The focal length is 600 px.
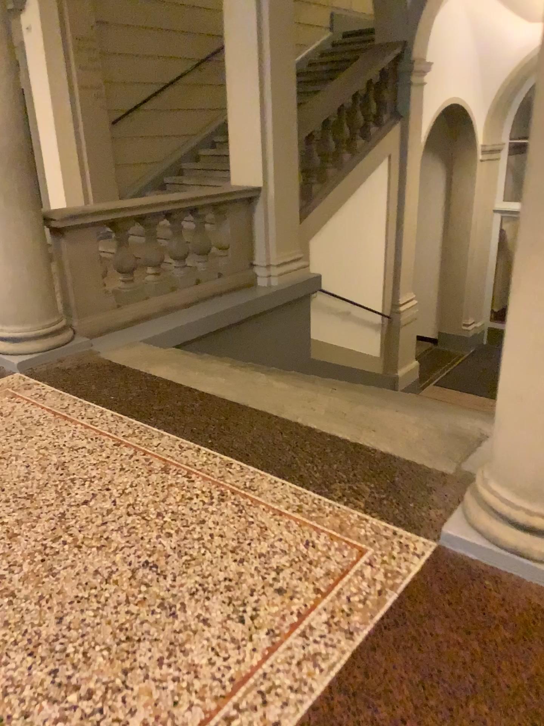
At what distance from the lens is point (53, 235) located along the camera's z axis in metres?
3.97

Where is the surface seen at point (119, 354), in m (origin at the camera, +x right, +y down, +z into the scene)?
(-1.01, 0.00, 3.97)

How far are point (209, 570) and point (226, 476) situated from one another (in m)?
0.57

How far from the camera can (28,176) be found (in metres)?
3.69

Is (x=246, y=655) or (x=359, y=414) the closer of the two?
(x=246, y=655)

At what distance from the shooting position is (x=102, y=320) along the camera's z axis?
435 cm

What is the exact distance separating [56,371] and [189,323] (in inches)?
49.2

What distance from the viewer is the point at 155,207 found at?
448 centimetres

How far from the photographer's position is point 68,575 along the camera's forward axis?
2.02 metres

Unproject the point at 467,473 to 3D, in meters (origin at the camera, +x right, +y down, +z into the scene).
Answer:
(0.82, 0.50, 2.51)

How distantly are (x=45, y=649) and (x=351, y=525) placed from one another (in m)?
1.09

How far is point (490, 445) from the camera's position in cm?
204

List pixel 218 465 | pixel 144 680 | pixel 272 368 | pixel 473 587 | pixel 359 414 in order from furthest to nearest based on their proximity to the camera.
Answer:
pixel 272 368 → pixel 359 414 → pixel 218 465 → pixel 473 587 → pixel 144 680

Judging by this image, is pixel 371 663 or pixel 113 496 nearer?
pixel 371 663

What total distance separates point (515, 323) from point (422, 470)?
0.89 m

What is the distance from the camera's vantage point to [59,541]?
7.19 feet

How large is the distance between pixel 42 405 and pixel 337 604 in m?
2.09

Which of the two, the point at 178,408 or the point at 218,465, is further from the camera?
the point at 178,408

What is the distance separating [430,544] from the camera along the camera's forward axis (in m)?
2.11

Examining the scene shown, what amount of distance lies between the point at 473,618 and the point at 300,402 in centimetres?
159

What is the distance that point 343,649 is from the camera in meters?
1.70

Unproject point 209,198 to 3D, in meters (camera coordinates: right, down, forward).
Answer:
(-0.49, -1.25, 4.81)

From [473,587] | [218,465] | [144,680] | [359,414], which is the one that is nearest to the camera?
[144,680]
